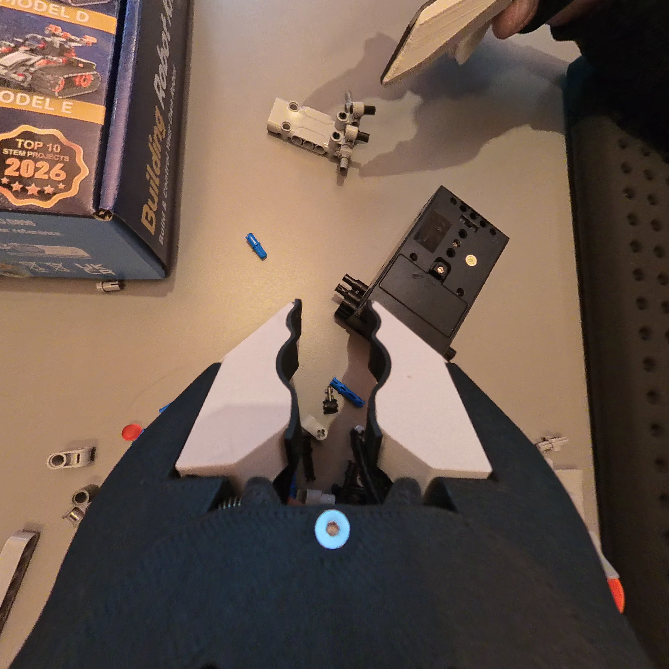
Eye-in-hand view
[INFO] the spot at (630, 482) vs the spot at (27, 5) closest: The spot at (27, 5)
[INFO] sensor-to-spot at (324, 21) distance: 208 millimeters
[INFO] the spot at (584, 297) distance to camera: 211 millimeters
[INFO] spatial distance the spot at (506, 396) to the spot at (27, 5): 300 millimeters
